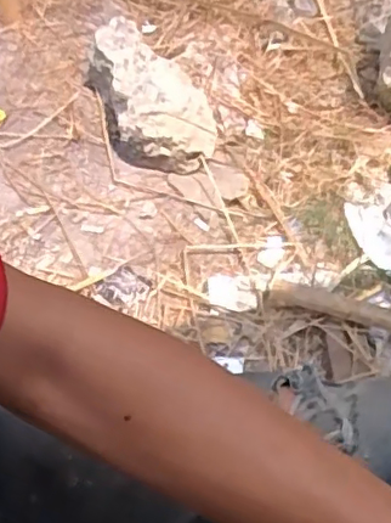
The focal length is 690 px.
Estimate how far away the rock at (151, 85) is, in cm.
117.7
